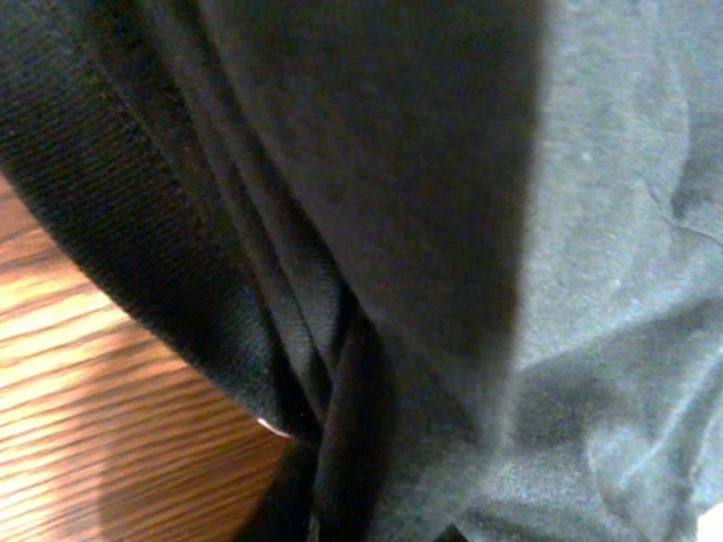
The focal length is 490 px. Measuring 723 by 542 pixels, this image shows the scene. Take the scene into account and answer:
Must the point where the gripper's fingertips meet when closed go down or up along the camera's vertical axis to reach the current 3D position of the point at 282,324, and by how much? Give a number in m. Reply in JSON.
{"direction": "up", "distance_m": 0.022}

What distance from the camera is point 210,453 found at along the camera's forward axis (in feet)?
0.440

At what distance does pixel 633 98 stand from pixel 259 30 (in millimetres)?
106

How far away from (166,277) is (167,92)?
3.8 cm

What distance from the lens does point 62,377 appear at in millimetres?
114

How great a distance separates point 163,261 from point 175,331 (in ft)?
0.054

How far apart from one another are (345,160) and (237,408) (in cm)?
7.3

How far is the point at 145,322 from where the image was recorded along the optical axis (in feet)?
0.348

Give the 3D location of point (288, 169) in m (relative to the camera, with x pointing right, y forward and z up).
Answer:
(-0.015, 0.103, 0.021)

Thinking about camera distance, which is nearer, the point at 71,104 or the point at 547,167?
the point at 71,104

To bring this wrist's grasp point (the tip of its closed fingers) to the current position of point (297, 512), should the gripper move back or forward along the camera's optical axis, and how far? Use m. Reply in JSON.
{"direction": "back", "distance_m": 0.035}

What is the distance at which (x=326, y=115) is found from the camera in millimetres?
102

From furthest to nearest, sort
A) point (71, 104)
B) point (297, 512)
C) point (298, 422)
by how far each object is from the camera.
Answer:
point (298, 422) > point (71, 104) > point (297, 512)

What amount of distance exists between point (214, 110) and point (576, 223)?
0.103 m

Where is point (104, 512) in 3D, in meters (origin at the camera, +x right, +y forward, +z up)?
(-0.070, 0.131, -0.066)

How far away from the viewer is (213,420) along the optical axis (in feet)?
0.428

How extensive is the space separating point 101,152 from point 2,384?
0.200 feet

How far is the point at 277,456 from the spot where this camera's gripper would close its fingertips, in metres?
0.055

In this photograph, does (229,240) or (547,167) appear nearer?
(229,240)

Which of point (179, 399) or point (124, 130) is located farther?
point (179, 399)

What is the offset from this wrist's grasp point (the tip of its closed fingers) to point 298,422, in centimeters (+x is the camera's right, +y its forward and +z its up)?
(-1.2, 1.7, -0.1)

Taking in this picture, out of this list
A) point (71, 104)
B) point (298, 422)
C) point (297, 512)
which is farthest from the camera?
point (298, 422)

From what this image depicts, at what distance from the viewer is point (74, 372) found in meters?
0.114

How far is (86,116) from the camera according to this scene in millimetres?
92

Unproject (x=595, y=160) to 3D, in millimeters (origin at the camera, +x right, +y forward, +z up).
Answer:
(66, 138, 31)

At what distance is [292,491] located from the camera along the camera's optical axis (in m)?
0.065

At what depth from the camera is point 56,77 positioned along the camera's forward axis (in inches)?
3.49
